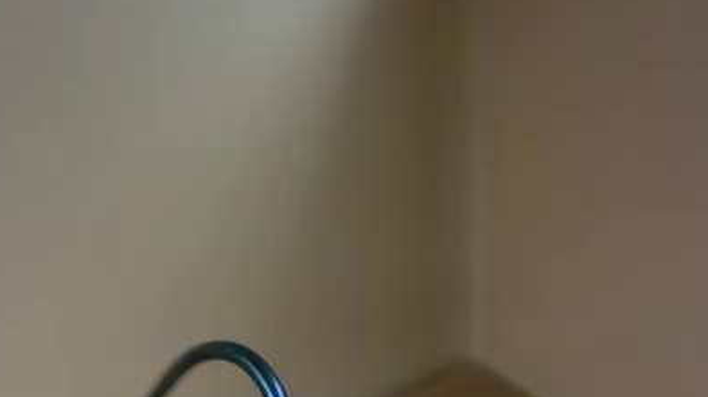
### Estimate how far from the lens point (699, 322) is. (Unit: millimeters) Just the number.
633

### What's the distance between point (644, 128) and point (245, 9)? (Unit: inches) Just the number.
17.2

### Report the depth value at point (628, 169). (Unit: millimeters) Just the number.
660

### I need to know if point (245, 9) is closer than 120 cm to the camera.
yes

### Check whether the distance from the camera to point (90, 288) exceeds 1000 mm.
no

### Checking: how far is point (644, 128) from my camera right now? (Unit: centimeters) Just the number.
63.4

